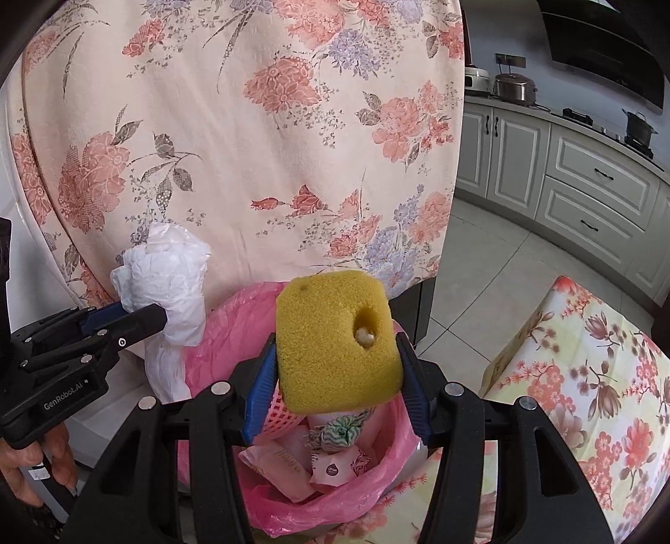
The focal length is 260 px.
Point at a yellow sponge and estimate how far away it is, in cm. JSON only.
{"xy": [329, 373], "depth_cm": 9.7}
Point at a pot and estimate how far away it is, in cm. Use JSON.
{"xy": [510, 87], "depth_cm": 97.2}
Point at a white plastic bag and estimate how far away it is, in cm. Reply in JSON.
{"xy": [163, 270], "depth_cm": 14.5}
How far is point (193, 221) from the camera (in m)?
0.262
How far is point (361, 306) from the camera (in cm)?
11.5
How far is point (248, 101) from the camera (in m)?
0.226
